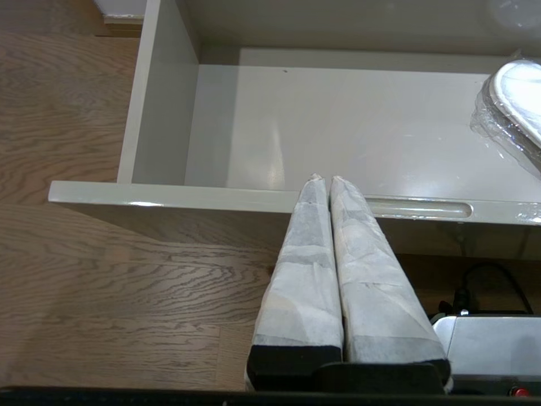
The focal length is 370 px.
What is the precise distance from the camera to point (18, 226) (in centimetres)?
95.7

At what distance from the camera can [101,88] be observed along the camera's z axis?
40.83 inches

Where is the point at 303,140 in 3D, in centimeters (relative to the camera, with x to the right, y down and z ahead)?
(4.8, -9.0, 52.7)

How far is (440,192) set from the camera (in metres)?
0.493

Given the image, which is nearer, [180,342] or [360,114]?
[360,114]

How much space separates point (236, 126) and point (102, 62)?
0.725 metres

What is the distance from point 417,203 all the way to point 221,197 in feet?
0.506

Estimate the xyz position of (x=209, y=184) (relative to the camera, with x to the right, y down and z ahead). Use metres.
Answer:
(-0.084, -0.025, 0.520)

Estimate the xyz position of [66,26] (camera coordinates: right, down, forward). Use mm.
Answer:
(-586, -509, 1104)

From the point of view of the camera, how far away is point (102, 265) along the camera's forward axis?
907 mm

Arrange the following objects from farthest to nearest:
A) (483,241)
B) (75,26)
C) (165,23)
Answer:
(75,26)
(165,23)
(483,241)

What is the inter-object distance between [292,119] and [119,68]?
729 millimetres

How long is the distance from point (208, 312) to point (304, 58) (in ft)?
1.933

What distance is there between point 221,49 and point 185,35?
0.264 feet

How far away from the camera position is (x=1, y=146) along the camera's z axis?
101.9 centimetres

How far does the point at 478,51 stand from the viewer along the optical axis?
0.523 m

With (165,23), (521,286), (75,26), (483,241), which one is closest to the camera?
(483,241)

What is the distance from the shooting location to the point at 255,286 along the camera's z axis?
33.74 inches

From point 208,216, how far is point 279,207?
0.225ft

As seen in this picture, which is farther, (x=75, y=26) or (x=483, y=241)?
(x=75, y=26)

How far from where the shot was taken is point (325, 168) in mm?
513

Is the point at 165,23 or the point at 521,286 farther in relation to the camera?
the point at 521,286

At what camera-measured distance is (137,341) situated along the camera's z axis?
85.6 centimetres
